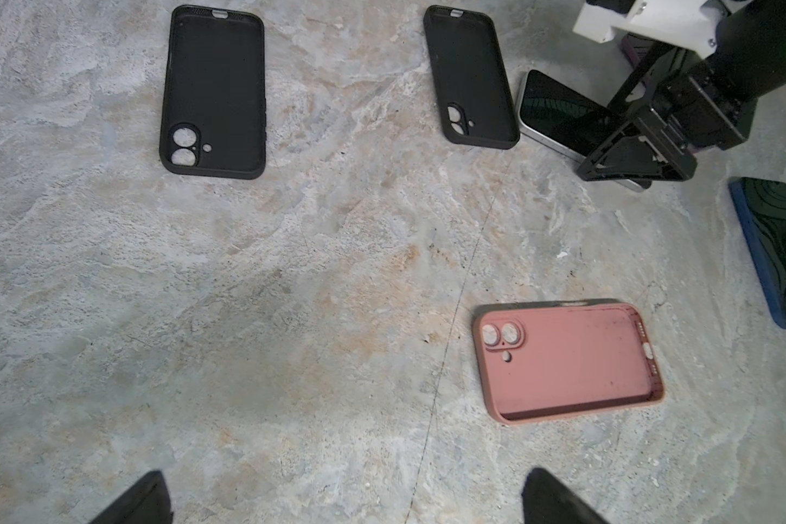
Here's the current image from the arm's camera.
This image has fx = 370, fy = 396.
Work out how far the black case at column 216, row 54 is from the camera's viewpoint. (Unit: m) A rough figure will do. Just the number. 0.30
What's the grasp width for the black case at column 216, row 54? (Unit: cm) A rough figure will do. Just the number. 8
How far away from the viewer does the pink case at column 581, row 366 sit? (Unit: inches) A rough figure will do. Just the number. 11
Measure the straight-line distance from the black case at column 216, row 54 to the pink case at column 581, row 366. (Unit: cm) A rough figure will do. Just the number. 37
